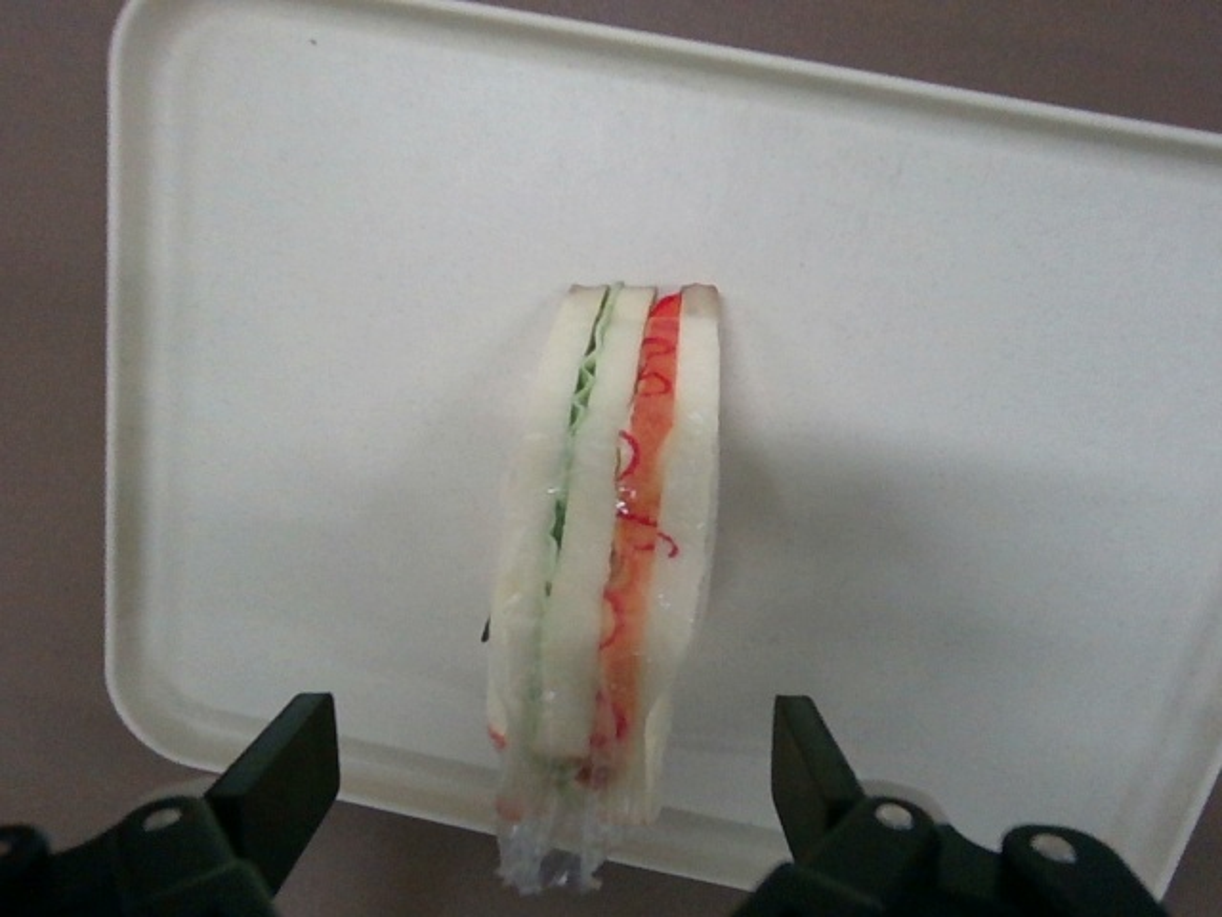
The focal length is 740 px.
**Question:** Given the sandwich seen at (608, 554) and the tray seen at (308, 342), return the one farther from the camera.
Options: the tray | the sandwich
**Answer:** the tray

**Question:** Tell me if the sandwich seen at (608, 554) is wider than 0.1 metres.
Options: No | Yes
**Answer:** No

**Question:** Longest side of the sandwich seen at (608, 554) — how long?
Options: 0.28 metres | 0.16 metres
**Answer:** 0.16 metres

